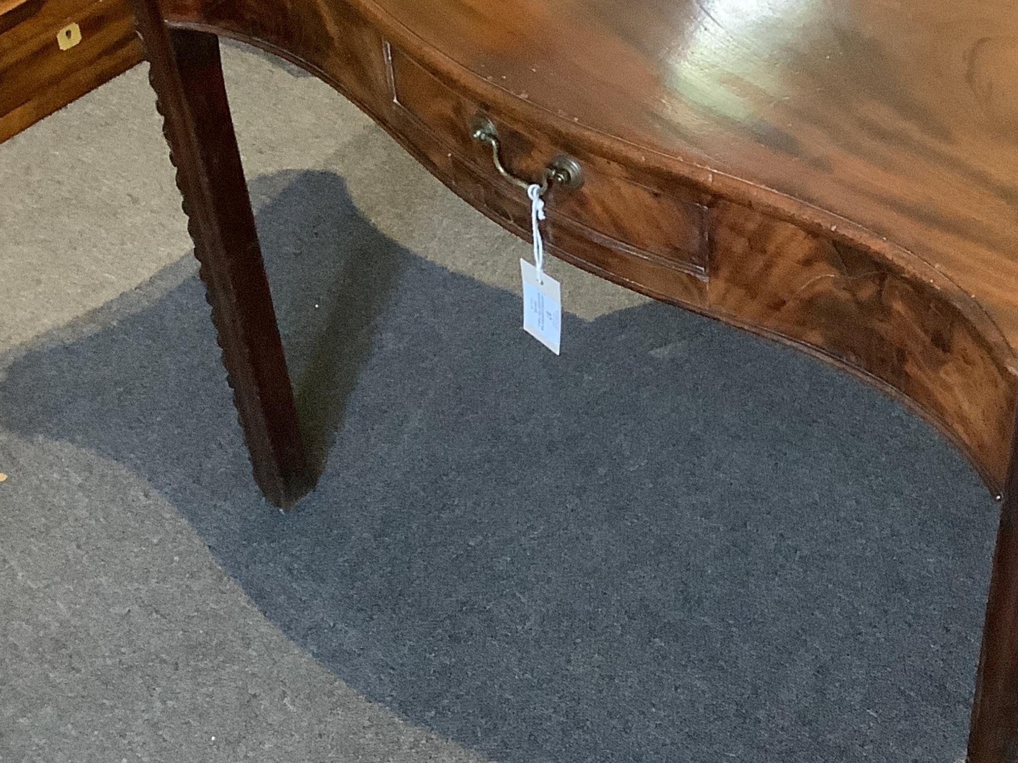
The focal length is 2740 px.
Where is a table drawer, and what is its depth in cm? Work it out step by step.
Position in the image: (530, 153)
Endpoints: (391, 90), (707, 259)
Size in the image = √((707 - 391)² + (259 - 90)²) = 358 px
True size ≈ 26.4 cm
Distance from the camera = focal length · true size / size in the image = 2740 · 26.4 / 358 = 202.1 cm
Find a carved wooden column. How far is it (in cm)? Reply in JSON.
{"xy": [218, 223], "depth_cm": 241.9}
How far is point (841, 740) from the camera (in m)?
2.48
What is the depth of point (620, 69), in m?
1.97
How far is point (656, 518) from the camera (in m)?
2.68
